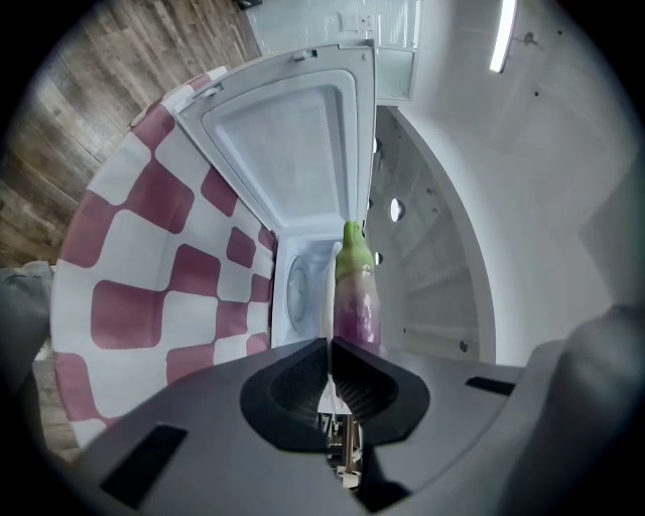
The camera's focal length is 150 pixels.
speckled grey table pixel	Not in the image.
depth to the surface at (245, 279)	30 centimeters.
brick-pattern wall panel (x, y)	Not visible.
Euclidean distance the surface at (439, 170) to the surface at (439, 207)	208 centimeters.
the eggplant camera range	11 centimeters.
